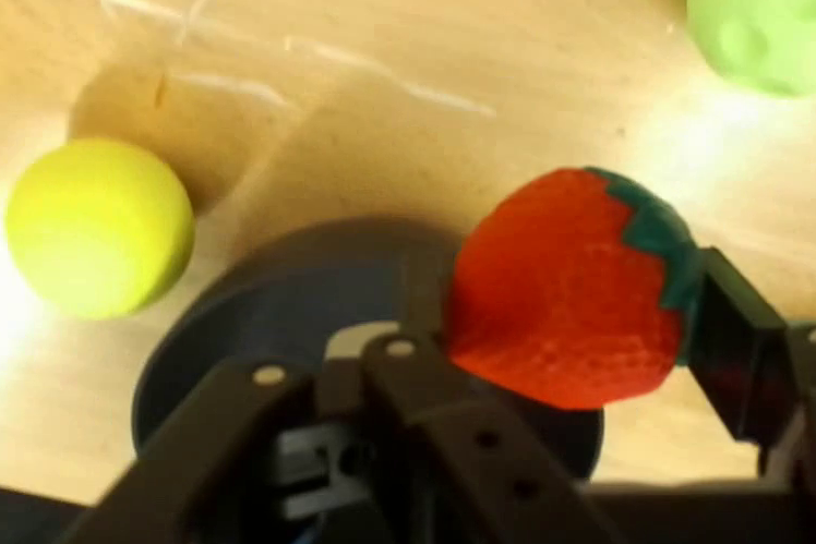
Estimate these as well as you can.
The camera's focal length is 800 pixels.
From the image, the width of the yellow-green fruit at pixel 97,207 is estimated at 5.6 cm.
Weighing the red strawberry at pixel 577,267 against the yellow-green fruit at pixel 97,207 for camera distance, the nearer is the red strawberry.
